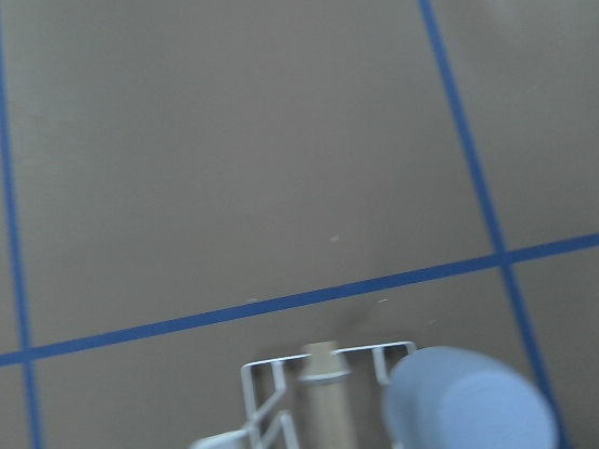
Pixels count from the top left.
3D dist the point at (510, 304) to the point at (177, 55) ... 370 mm
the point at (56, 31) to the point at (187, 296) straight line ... 300 mm
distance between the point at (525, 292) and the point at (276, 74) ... 285 mm
